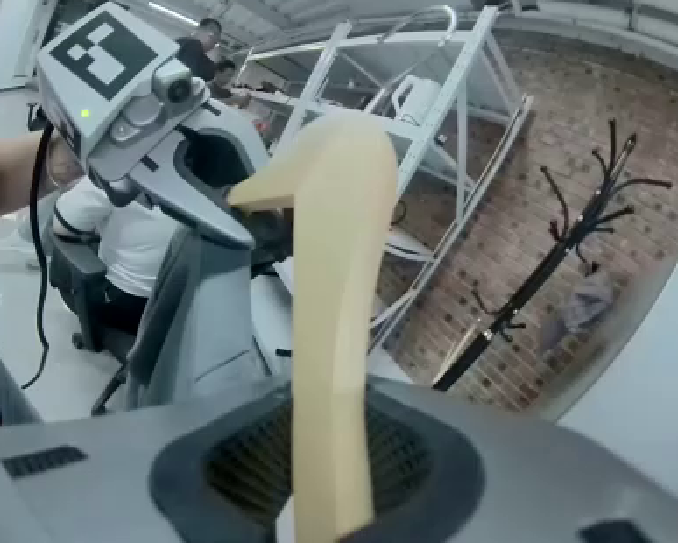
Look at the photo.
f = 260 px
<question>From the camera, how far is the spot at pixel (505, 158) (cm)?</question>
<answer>~120.0 centimeters</answer>
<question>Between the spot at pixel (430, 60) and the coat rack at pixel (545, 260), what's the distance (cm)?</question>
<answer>~100.8 centimeters</answer>
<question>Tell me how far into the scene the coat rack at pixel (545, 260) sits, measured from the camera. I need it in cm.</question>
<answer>~70.8 centimeters</answer>
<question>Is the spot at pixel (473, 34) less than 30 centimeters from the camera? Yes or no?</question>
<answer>no</answer>
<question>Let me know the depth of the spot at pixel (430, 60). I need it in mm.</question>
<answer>~974 millimeters</answer>
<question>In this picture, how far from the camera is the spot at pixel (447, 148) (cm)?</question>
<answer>~144.2 centimeters</answer>
